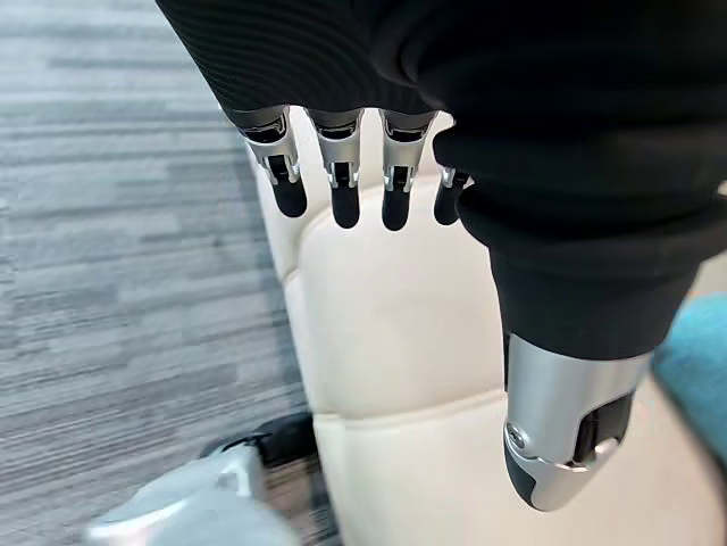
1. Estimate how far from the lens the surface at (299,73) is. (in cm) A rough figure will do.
~8 cm
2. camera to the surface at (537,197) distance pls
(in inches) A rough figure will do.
~2 in
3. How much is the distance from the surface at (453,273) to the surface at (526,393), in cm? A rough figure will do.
~24 cm
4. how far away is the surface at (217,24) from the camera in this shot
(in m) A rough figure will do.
~0.07 m
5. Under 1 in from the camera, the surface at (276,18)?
No
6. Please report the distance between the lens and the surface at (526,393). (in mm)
~66 mm
